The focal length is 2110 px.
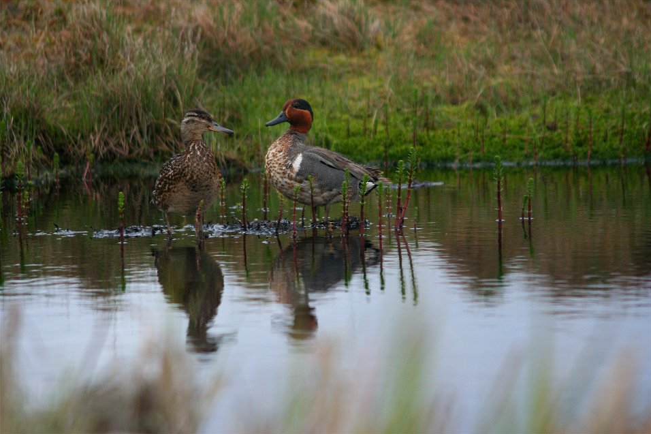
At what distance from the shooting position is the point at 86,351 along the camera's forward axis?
11.4 m

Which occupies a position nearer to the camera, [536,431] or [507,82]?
[536,431]

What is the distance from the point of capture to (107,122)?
103 feet

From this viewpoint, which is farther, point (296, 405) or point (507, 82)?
point (507, 82)

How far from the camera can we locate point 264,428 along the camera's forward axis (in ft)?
24.8

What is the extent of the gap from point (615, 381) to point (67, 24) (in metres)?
28.8

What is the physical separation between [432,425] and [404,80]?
1081 inches

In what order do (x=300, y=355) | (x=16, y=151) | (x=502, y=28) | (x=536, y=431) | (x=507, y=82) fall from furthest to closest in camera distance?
(x=502, y=28), (x=507, y=82), (x=16, y=151), (x=300, y=355), (x=536, y=431)

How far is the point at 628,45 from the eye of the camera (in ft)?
114

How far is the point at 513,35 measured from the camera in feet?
134

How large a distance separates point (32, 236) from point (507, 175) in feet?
33.1

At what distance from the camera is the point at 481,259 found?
1633 centimetres

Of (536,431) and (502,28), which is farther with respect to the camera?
(502,28)

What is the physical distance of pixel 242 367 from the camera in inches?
421

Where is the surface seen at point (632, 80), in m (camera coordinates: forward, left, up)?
(33.62, -4.91, 2.17)

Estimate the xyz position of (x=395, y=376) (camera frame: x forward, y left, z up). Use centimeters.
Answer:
(932, -31, -71)

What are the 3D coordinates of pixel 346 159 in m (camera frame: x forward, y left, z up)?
(21.45, -0.21, 0.59)

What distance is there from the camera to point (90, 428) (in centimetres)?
815

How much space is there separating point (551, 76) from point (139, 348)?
78.5 feet

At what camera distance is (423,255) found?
667 inches

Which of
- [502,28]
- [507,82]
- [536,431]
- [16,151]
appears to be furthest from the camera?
[502,28]

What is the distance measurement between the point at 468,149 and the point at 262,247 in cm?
1391

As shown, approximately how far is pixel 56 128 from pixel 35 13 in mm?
8870
